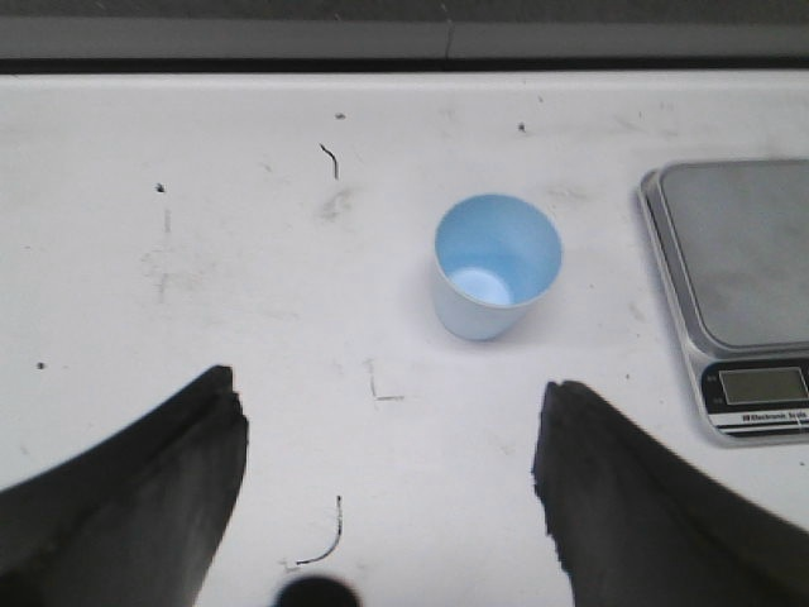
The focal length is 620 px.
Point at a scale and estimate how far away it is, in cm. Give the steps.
Position in the image: (728, 221)
Endpoints: (724, 162), (724, 438)
Apparent span = 438 − 162 = 276 px
Actual span ≈ 19.3 cm
Distance = focal length × actual span ÷ apparent span = 620 × 19.3 ÷ 276 = 43.4 cm
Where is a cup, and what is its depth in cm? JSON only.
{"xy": [498, 247], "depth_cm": 41.0}
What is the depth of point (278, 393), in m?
0.39
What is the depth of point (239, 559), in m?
0.35
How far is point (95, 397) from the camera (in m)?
0.38
